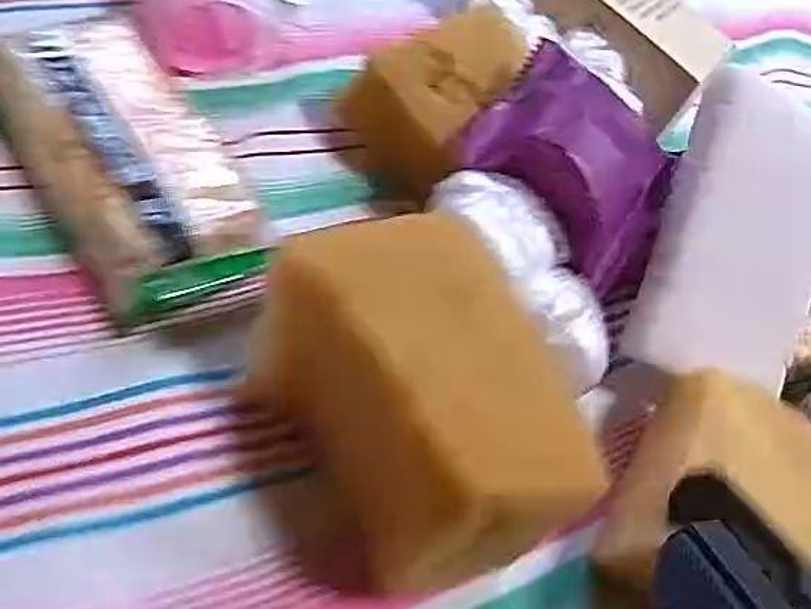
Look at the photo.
Query: i wonder if the long cracker packet at [149, 198] is wider than 80 mm
Yes or no?
Result: no
Query: I want to know how far the long cracker packet at [149, 198] is from the camera. Report lengths in millimeters.
Result: ~222 mm
